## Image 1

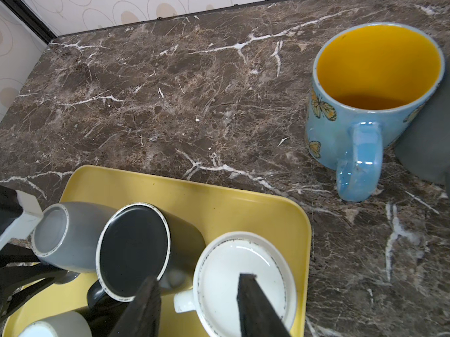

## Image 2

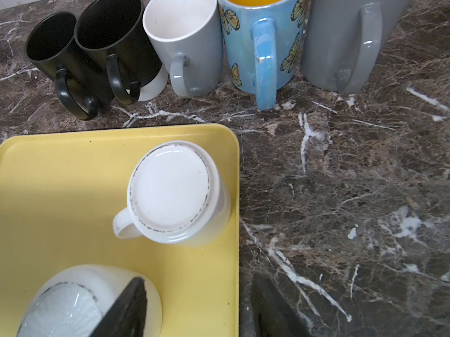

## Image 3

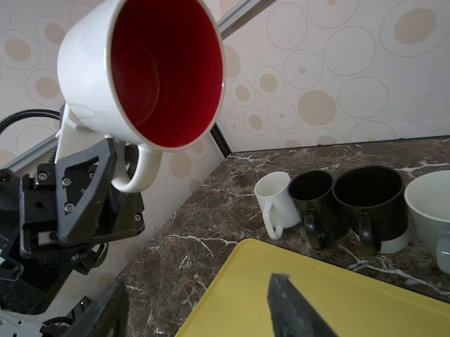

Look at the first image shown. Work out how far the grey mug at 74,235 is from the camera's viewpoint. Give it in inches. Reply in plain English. Depth: 8.5 inches.
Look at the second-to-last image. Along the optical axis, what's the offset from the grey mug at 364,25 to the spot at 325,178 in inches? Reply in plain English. 2.6 inches farther.
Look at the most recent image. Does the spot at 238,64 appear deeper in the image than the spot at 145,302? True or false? True.
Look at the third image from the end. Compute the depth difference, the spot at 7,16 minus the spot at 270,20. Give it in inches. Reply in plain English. Roughly 5.6 inches farther from the camera.
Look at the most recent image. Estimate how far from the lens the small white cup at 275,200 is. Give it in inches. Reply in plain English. Roughly 18.5 inches from the viewpoint.
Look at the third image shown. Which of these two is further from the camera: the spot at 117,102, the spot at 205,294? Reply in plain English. The spot at 205,294.
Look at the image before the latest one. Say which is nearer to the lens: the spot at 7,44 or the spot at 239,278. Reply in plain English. The spot at 239,278 sits closer.
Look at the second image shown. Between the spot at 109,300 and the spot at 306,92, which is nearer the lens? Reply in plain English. The spot at 109,300 sits closer.
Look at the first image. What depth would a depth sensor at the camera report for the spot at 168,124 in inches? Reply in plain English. It's roughly 14.5 inches from the lens.
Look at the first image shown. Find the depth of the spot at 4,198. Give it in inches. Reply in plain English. 6.5 inches from the camera.
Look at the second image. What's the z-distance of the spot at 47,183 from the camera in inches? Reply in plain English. About 11.4 inches from the camera.
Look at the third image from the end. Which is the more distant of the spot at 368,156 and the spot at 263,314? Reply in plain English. The spot at 368,156, it's more distant.
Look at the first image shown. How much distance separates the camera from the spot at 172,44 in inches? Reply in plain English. 17.4 inches from the camera.
